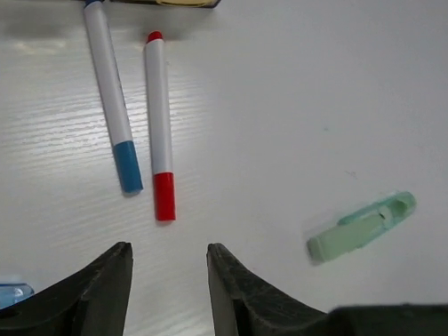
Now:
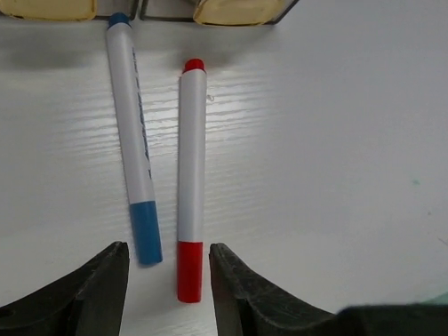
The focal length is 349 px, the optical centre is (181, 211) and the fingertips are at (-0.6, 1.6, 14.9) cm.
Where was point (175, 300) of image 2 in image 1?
[155, 222]
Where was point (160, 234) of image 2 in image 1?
[139, 167]
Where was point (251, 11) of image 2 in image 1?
out of view
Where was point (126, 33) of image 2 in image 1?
[101, 10]
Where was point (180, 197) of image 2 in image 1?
[153, 140]
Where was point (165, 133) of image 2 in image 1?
[136, 91]
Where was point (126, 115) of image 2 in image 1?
[105, 75]
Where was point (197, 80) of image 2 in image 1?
[159, 48]
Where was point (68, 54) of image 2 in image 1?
[55, 27]
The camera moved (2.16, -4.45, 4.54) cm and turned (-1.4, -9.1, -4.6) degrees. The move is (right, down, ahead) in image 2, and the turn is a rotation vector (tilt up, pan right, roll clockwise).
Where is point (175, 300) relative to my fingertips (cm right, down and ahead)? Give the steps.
Same point in image 1: (155, 222)
Lens distortion: small
With the camera's turn undone = (155, 222) rotated by (1.4, 9.1, 4.6) degrees = (210, 214)
Shift in y = 214 − 300 = -86 px
Pixels from centre = 214 − 211 = 3 px
Depth = (focal length × move down − pixels from centre × move ahead) / shift = (349 × (-4.45) − 3 × 4.54) / (-86) = (-1553.05 − 13.62) / (-86) = -1566.67 / (-86) = 18.2 cm
Right of the camera = (x − centre x) × depth / focal length = (175 − 181) × 18.2 / 349 = -0.3 cm
Down from the camera = (y − centre y) × depth / focal length = (300 − 211) × 18.2 / 349 = 4.6 cm
From the fingertips = (right, down, depth) − fingertips = (-0.3, 4.6, 18.2) − (-0.6, 1.6, 14.9) = (0.3, 3.0, 3.3) cm
If I closed now, would that point be between the fingertips? no
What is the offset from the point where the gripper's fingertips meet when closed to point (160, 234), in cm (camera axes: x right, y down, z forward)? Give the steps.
Same point in image 1: (139, 167)
Lens distortion: small
With the camera's turn undone = (139, 167) rotated by (1.4, 9.1, 4.6) degrees = (199, 158)
Shift in y = 158 − 234 = -76 px
Pixels from centre = 158 − 211 = -53 px
Depth = (focal length × move down − pixels from centre × move ahead) / shift = (349 × (-4.45) − (-53) × 4.54) / (-76) = (-1553.05 − (-240.62)) / (-76) = -1312.43 / (-76) = 17.3 cm
Right of the camera = (x − centre x) × depth / focal length = (160 − 181) × 17.3 / 349 = -1.0 cm
Down from the camera = (y − centre y) × depth / focal length = (234 − 211) × 17.3 / 349 = 1.1 cm
From the fingertips = (right, down, depth) − fingertips = (-1.0, 1.1, 17.3) − (-0.6, 1.6, 14.9) = (-0.4, -0.5, 2.4) cm
If I closed now, would that point be between the fingertips? no
